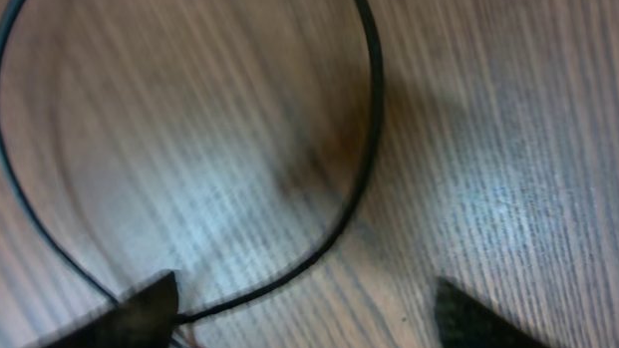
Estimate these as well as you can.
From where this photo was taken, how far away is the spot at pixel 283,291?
14.1 cm

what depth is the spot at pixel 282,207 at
13.1 cm

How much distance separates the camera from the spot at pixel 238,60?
11.9 cm

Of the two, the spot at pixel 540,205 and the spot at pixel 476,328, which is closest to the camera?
the spot at pixel 476,328

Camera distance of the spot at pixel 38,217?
15.4 cm

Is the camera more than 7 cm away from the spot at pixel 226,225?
yes

